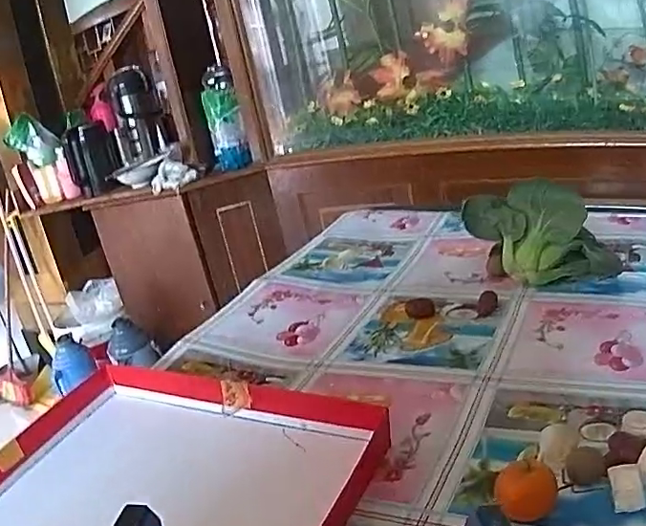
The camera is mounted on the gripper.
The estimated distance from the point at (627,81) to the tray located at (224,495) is 135.0 cm.
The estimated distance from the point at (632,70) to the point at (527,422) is 121.7 cm.
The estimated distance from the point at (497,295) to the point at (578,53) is 102.3 cm.
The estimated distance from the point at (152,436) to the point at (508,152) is 116.5 cm.
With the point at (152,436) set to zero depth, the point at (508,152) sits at 93.3 cm.
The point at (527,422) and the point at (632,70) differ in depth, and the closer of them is the point at (527,422).
